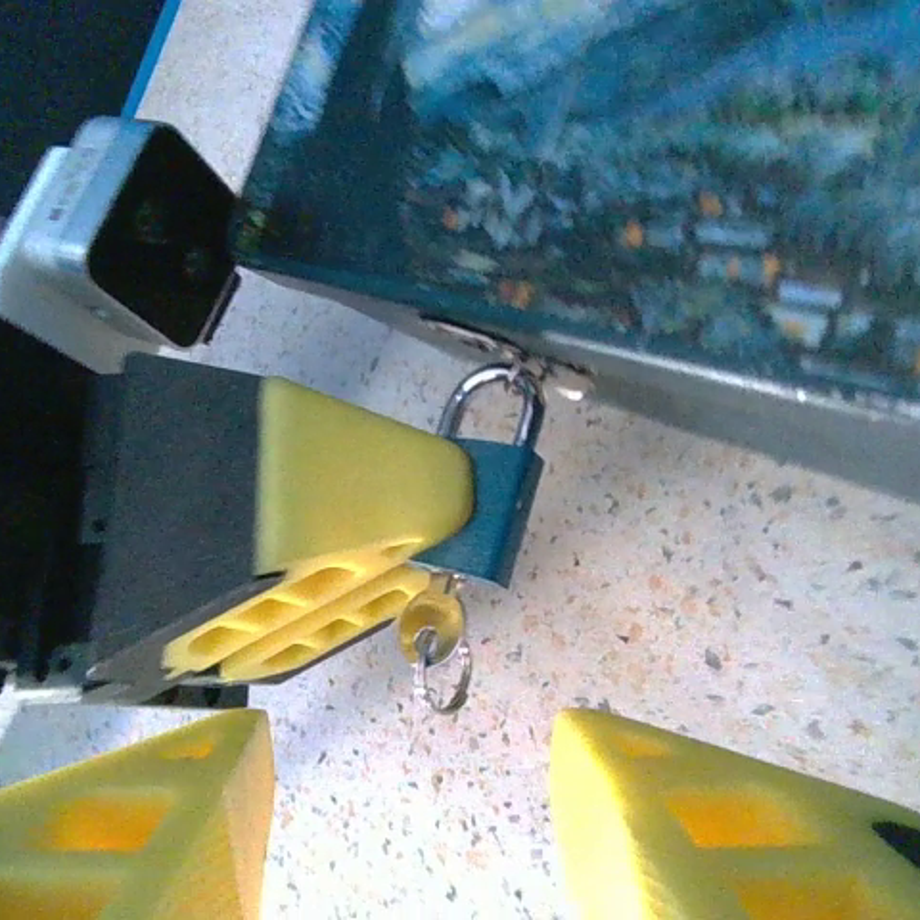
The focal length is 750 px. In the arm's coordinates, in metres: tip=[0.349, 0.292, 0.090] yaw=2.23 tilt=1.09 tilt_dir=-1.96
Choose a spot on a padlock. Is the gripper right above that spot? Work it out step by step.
Padlock: at (503, 503)
Where the gripper would land: (695, 761)
Error right in the picture ≈ -0.005 m
Error up in the picture ≈ 0.042 m
Picture right, in the arm's axes = (cos(yaw), sin(yaw)) = (cos(2.23), sin(2.23)) = (-0.612, 0.790)
Picture up, in the arm's axes = (-sin(yaw), cos(yaw)) = (-0.790, -0.612)
Move = error right × picture right + error up × picture up = -0.005 × (-0.612, 0.790) + 0.042 × (-0.790, -0.612) = (-0.030, -0.030) m
Target = tip + move = (0.349, 0.292) + (-0.030, -0.030) = (0.319, 0.262) m
Distance to move = √((-0.030)² + (-0.030)²) = 0.042 m
Lined up (within 0.02 m)? 0.042 ≥ 0.02, so no
